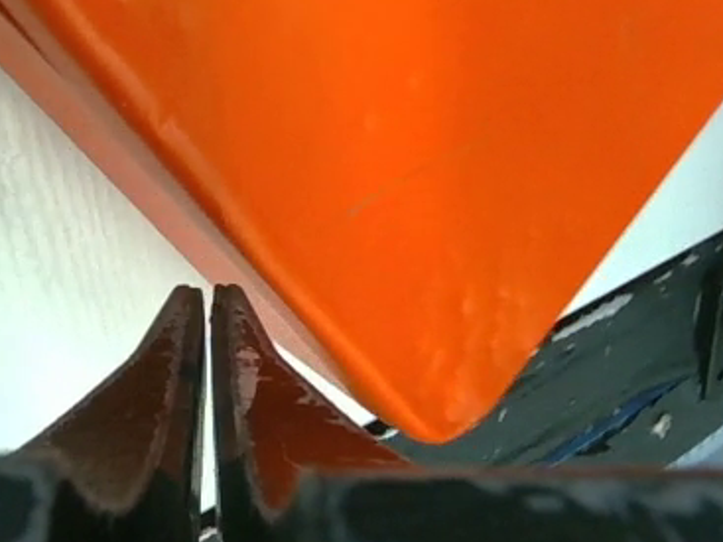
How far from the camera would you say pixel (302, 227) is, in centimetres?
It's about 15.4 centimetres away.
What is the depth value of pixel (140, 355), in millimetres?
107 millimetres from the camera.
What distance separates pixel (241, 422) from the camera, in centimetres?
Somewhere near 8.7 centimetres.
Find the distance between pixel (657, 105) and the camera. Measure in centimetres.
The camera is 21.5 centimetres from pixel (657, 105).
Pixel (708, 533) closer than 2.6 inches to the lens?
yes
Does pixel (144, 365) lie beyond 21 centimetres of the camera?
no
